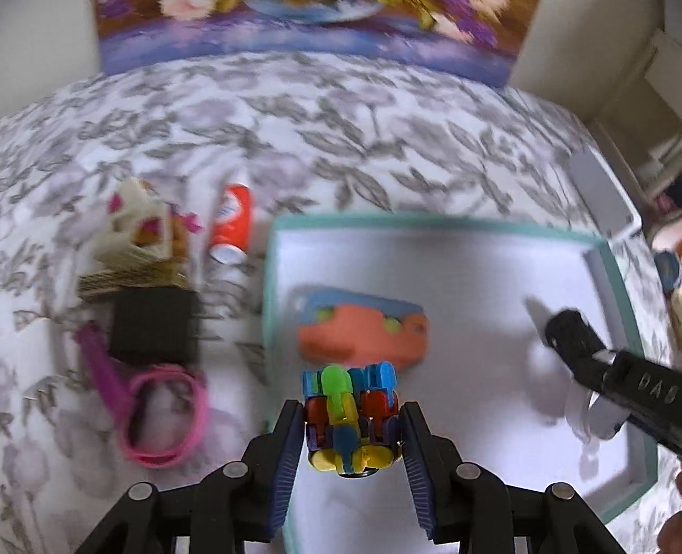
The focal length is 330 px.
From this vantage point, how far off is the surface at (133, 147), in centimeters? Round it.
It's 24 cm away.

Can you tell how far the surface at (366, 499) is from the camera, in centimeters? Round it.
Approximately 15 cm.

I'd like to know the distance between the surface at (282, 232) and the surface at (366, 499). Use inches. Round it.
~6 in

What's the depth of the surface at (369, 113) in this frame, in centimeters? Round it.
I'd say 29 cm.

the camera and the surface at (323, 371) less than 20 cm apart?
Yes.

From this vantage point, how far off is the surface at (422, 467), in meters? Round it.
The camera is 0.07 m from the surface at (422, 467).

